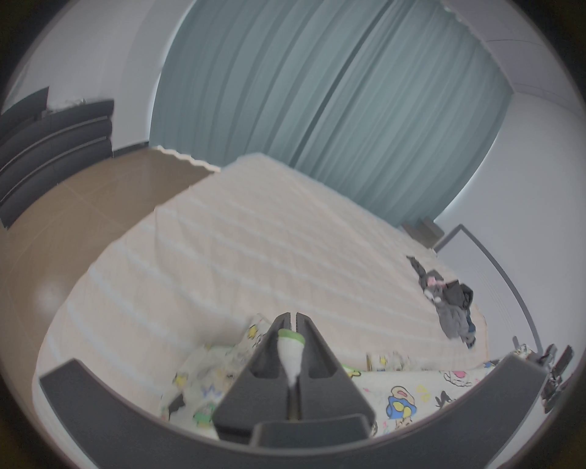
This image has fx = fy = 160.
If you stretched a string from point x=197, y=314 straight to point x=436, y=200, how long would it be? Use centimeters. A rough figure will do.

216 centimeters

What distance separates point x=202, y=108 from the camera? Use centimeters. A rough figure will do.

107 centimeters

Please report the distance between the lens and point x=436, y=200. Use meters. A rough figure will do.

1.37 meters

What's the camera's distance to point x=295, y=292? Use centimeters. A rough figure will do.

34 centimeters

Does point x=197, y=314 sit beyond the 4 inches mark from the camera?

yes

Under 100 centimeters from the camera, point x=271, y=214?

yes

